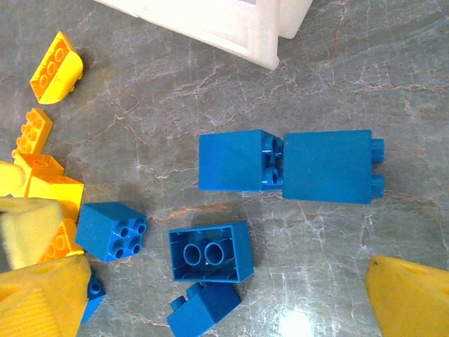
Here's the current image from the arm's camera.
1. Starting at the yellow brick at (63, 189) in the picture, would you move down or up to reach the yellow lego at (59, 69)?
Up
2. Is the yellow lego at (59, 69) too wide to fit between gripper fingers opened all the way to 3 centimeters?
Yes
